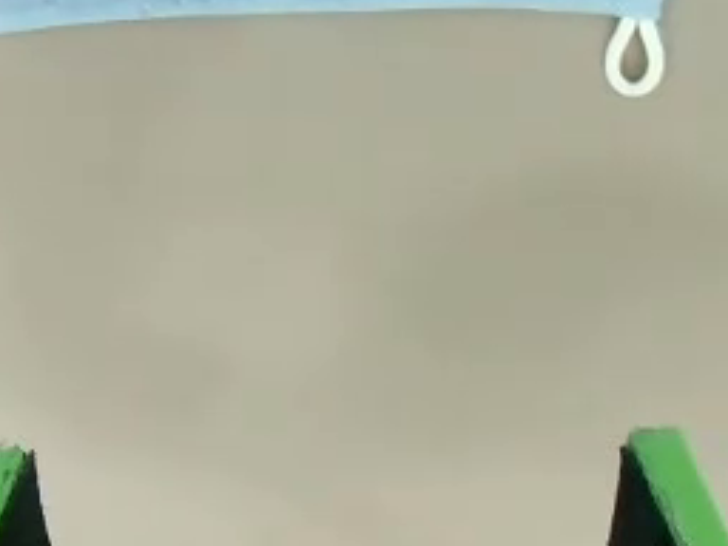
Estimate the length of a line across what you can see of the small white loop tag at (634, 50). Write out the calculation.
True size ≈ 3.0 cm
Edges: (634, 21), (634, 98)
Size in the image = 98 - 21 = 77 px
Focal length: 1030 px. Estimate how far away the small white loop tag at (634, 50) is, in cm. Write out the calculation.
Distance = focal length · true size / size in the image = 1030 · 3.0 / 77 = 40.1 cm
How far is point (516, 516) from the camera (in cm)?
46.9
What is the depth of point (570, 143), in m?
0.402
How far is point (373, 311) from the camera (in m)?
0.437
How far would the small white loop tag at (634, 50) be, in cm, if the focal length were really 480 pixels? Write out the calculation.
Distance = focal length · true size / size in the image = 480 · 3.0 / 77 = 18.7 cm
